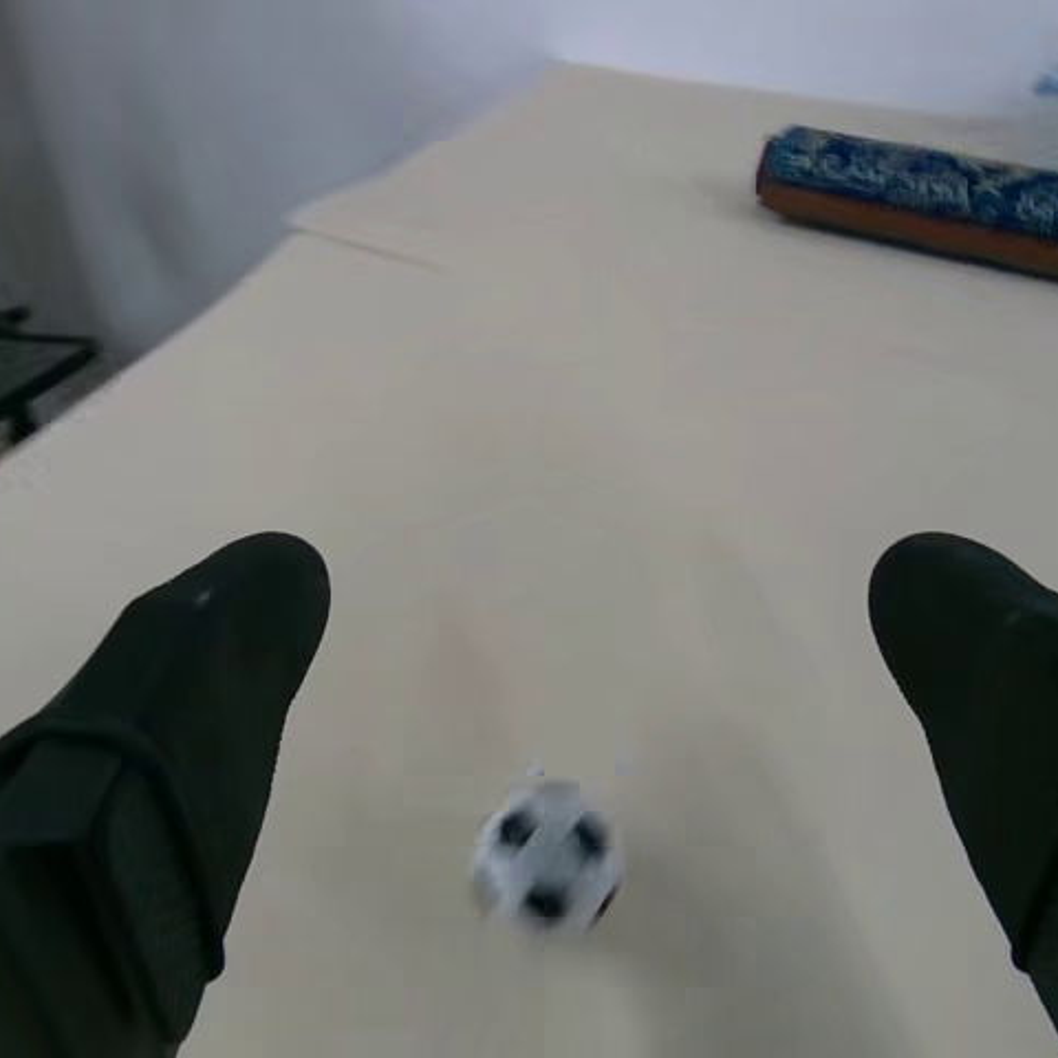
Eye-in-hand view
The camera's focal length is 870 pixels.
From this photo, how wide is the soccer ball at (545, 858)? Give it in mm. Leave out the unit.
24
